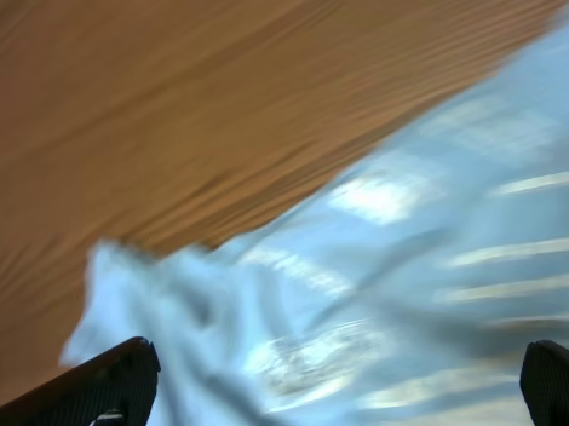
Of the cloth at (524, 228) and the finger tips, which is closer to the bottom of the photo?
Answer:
The finger tips
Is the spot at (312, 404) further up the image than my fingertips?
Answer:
No
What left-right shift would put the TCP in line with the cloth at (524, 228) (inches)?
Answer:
Right by 3.9 in
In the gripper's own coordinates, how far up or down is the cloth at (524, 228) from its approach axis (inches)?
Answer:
Down by 0.9 in
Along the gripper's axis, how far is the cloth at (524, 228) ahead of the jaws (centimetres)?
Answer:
11.9 cm
